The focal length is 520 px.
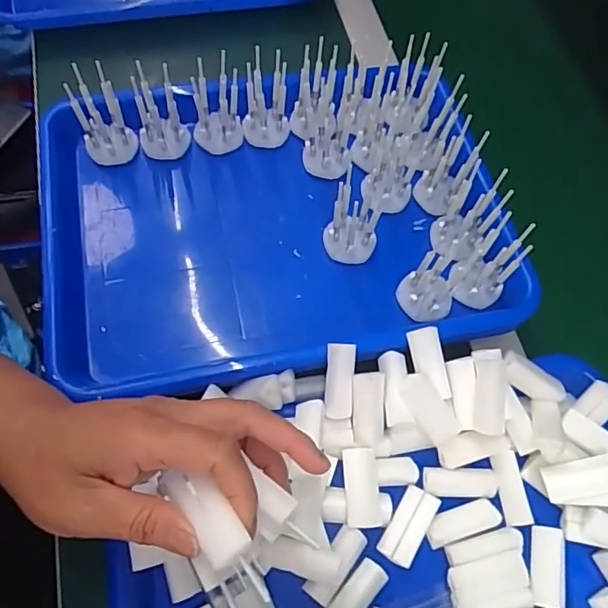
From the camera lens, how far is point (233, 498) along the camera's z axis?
22.1 cm

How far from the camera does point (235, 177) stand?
42.7cm

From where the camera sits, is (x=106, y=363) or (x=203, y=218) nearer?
(x=106, y=363)

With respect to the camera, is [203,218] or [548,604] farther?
[203,218]

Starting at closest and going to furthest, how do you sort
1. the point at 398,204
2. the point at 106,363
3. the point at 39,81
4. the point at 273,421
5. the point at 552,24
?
the point at 273,421 < the point at 106,363 < the point at 398,204 < the point at 39,81 < the point at 552,24

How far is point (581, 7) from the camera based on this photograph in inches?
40.18

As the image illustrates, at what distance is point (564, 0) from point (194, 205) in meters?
0.990

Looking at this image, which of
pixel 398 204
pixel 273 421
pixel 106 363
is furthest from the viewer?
pixel 398 204

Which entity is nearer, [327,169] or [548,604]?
[548,604]

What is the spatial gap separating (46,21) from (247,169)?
242 millimetres

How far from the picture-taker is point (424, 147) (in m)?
0.416

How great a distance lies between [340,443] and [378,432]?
25 mm

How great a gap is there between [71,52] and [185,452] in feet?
1.398

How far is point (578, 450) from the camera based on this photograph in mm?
333

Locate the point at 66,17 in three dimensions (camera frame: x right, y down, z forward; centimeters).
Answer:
(-21.6, -26.1, 47.7)

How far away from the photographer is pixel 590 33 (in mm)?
1070

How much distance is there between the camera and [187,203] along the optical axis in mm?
418

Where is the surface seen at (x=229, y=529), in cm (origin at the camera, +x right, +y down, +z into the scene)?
(-3.1, 9.4, 21.8)

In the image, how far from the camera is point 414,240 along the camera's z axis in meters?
0.408

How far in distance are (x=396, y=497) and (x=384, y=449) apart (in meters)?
0.031

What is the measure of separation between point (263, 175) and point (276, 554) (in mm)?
281

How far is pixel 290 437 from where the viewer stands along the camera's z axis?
9.76 inches

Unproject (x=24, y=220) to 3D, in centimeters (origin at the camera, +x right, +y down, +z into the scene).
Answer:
(-40.2, -12.0, 75.4)
